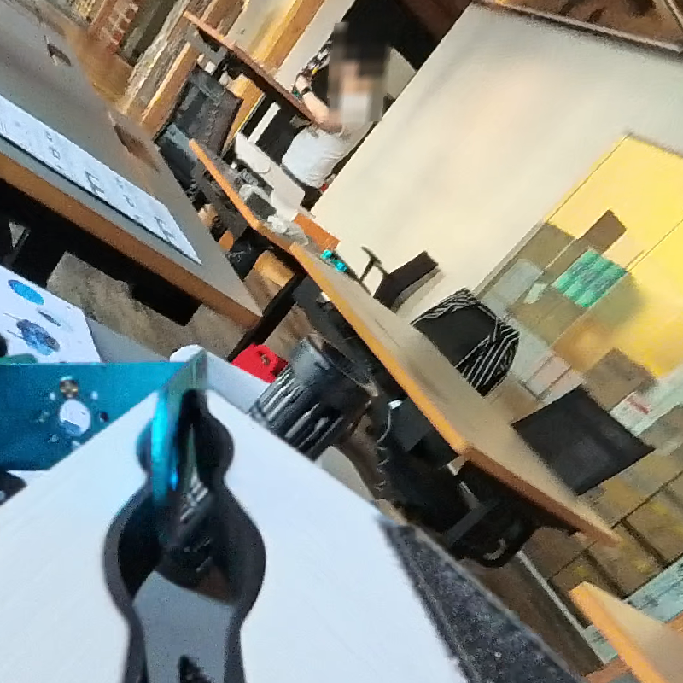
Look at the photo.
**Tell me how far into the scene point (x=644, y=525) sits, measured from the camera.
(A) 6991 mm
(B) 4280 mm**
(B)

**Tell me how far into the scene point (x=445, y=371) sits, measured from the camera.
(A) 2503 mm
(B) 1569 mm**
(A)

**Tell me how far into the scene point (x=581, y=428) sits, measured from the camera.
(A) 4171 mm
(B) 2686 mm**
(B)

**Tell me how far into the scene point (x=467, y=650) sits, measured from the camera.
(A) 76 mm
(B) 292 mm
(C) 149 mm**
(A)

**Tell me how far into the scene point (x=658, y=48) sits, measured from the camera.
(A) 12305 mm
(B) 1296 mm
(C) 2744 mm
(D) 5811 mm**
(D)

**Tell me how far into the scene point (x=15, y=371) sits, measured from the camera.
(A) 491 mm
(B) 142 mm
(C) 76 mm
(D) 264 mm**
(B)

